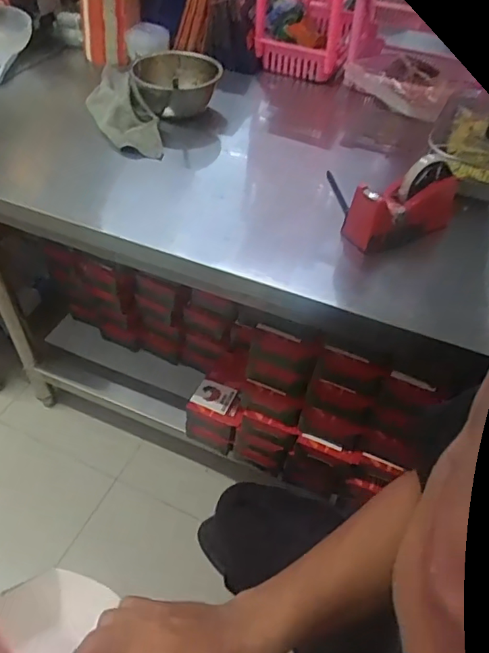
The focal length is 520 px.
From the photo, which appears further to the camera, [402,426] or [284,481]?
[284,481]

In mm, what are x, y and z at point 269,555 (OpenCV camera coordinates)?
(43, 398, 902)

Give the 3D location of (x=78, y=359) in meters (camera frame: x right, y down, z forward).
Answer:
(-0.431, 0.087, 1.345)

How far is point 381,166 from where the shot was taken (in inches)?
37.89

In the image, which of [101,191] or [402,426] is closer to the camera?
[101,191]

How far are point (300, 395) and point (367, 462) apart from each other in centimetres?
17.8

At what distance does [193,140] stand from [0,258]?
2.477 ft

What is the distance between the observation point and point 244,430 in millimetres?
1063

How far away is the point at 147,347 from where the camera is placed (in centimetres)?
132.9

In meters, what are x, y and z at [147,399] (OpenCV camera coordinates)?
(-0.240, 0.180, 1.289)

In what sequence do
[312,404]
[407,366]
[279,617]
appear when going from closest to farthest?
[279,617] < [407,366] < [312,404]

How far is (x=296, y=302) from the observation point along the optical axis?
0.705 m

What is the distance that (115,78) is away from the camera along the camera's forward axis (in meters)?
1.033

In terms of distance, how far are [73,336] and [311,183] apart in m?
0.810

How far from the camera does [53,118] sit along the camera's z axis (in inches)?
39.52

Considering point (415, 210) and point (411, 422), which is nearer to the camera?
point (415, 210)

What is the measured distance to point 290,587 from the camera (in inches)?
17.50

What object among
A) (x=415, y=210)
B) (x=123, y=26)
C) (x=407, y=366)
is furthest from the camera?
(x=123, y=26)

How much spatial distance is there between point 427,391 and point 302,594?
515 millimetres

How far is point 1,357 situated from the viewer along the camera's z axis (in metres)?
1.453

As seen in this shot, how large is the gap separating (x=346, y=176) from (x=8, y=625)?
81.5 centimetres

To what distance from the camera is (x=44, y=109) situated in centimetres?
100.3

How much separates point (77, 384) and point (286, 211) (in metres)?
0.748
